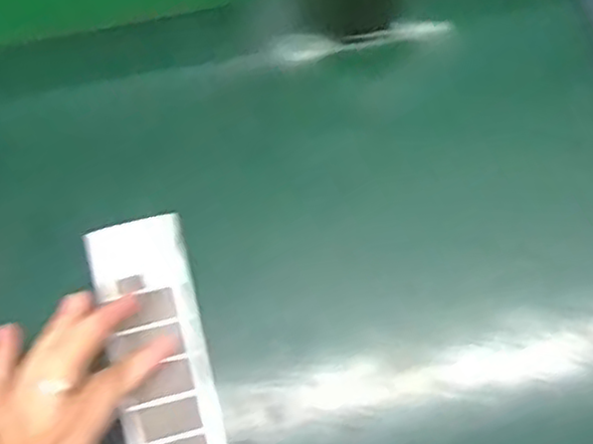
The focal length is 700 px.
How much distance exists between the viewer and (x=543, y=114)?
1.448ft

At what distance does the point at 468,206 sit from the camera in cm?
45.5

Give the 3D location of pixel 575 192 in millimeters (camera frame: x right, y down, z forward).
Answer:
(175, -19, 438)

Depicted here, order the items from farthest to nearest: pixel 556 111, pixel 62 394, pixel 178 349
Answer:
pixel 556 111 > pixel 178 349 > pixel 62 394

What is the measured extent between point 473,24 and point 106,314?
285 millimetres

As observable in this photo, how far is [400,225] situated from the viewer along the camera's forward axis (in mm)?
465

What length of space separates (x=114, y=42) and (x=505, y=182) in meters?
0.264

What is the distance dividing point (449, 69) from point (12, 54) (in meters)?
0.279

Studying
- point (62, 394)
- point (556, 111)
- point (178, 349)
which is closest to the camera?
point (62, 394)

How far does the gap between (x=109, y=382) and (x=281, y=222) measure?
159 millimetres

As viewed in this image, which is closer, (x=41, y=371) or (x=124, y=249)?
(x=41, y=371)

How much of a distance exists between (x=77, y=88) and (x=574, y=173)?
31.7cm

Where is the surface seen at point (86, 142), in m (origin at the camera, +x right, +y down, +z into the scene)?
(-0.132, -0.050, 0.456)

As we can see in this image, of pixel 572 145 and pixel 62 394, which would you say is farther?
pixel 572 145

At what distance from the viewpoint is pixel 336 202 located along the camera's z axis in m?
0.467

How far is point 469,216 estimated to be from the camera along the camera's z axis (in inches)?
17.92

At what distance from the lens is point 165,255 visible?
0.419m

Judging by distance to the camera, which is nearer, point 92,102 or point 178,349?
point 178,349

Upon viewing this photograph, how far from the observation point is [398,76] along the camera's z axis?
450 mm

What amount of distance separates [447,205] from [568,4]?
148mm

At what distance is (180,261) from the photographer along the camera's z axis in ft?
1.370

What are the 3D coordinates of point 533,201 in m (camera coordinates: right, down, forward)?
(0.151, -0.013, 0.445)

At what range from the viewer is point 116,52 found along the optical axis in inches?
18.13
